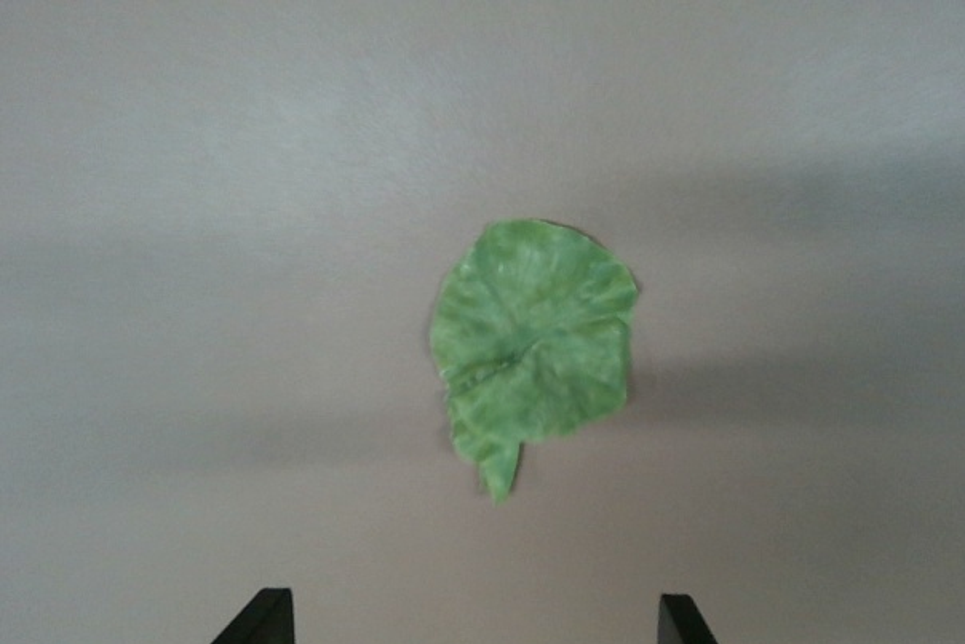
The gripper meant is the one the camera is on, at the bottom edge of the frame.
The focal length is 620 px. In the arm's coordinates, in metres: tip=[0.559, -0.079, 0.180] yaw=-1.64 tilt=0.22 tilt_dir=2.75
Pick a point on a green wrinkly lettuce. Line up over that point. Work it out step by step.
Green wrinkly lettuce: pixel (531, 331)
Going straight down, the gripper lands at: (518, 415)
Offset right in the image ≈ 0.007 m
Offset up in the image ≈ 0.044 m
Image right, in the arm's axes = (cos(yaw), sin(yaw)) = (cos(-1.64), sin(-1.64)) = (-0.069, -0.998)
Image up, in the arm's axes = (-sin(yaw), cos(yaw)) = (0.998, -0.069)
Move = offset right × image right + offset up × image up = 0.007 × (-0.069, -0.998) + 0.044 × (0.998, -0.069) = (0.043, -0.010) m
Goal = tip + move = (0.559, -0.079) + (0.043, -0.010) = (0.602, -0.089) m
Length of the move = √(0.043² + (-0.010)²) = 0.044 m
Lined up before moving (within 0.02 m)? 0.044 ≥ 0.02, so no
